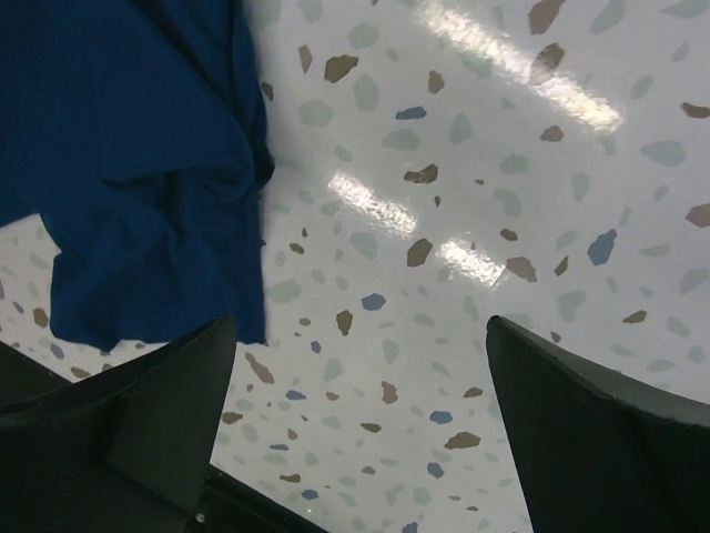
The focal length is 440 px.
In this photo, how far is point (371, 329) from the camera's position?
29.5 cm

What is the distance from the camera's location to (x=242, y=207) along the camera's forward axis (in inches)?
10.32

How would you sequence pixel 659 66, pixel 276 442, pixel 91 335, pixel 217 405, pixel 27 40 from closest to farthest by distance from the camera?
1. pixel 217 405
2. pixel 659 66
3. pixel 27 40
4. pixel 91 335
5. pixel 276 442

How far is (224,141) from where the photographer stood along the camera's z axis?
222mm

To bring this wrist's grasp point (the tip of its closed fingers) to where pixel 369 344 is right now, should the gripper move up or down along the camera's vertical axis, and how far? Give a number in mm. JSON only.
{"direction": "down", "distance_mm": 31}

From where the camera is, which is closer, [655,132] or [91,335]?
[655,132]

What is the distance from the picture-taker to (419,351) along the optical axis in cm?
29.4

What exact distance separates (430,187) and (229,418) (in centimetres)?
24.7

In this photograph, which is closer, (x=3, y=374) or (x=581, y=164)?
(x=581, y=164)

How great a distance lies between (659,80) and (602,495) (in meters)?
0.211

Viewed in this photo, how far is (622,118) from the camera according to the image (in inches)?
8.54

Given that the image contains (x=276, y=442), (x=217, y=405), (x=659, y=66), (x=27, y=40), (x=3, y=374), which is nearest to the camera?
(x=217, y=405)

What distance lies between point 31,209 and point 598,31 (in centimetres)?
36.6

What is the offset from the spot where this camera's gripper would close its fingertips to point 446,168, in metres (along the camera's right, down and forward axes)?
(0.048, -0.077, 0.095)

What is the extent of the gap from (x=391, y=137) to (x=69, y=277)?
0.239m

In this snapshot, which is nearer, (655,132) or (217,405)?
(217,405)

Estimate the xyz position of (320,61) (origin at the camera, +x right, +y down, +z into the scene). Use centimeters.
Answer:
(-2.4, -11.5, 23.6)

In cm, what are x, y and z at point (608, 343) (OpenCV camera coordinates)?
(15.0, 4.3, 26.5)

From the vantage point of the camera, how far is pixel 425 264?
269mm

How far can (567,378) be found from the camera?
93 millimetres

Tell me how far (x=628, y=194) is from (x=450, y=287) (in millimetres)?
108

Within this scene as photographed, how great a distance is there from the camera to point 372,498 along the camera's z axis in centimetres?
35.7

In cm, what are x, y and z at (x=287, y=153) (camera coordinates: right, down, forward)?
(-4.5, -7.1, 26.0)

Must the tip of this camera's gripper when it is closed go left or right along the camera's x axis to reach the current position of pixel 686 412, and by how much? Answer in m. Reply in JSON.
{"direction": "right", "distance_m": 0.056}

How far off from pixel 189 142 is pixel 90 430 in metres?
0.183

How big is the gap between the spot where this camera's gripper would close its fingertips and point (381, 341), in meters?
0.151

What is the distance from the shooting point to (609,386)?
0.087 m
